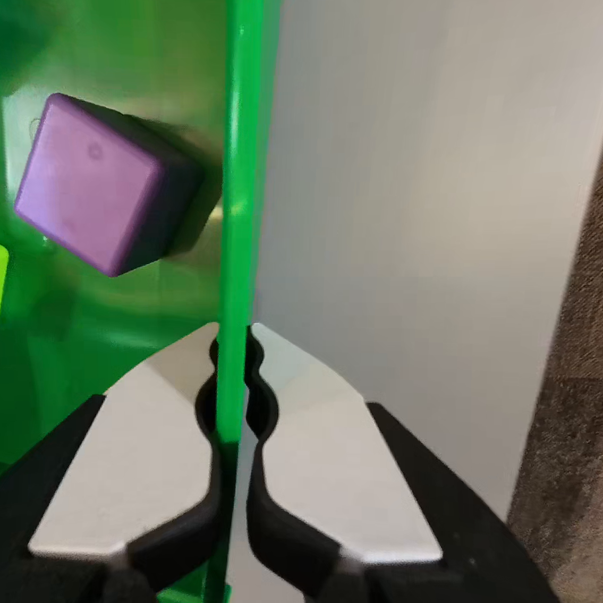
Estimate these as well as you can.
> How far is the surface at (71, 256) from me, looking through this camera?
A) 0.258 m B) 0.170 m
B
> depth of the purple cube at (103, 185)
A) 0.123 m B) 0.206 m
A
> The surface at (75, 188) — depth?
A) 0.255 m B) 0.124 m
B
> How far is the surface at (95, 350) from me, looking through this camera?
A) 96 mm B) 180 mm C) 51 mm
B
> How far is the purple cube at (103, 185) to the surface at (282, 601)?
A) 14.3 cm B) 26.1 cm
B
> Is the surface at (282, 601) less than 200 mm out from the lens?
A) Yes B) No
B
